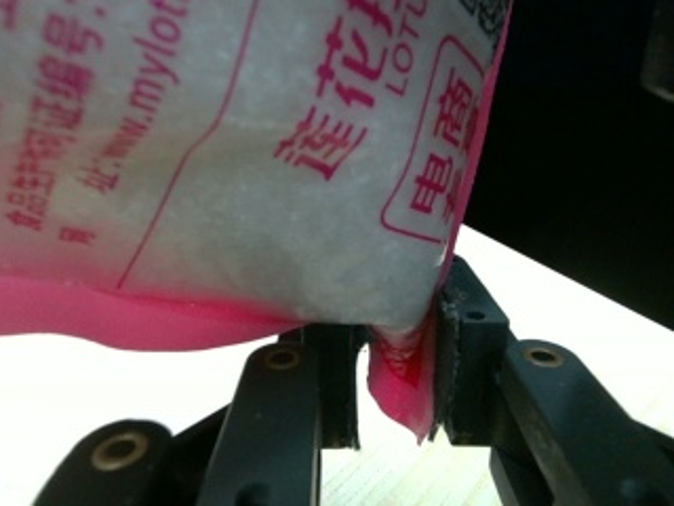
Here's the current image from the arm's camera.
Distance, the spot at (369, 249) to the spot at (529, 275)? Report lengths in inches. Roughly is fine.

11 inches

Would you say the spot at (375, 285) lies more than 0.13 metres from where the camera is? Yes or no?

no

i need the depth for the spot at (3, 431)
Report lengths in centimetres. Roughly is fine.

14 centimetres

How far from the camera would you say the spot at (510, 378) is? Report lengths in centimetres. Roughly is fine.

7 centimetres

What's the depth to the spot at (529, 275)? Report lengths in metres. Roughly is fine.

0.32 metres

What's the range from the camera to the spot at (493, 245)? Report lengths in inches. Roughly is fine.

14 inches

